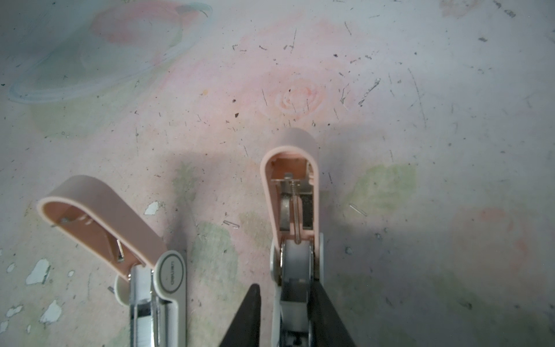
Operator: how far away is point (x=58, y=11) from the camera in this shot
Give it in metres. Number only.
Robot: 0.286
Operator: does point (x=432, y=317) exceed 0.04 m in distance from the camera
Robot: Yes.
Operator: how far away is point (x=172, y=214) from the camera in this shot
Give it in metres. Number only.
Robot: 0.147
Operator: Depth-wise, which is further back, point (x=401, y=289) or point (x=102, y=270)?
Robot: point (x=102, y=270)
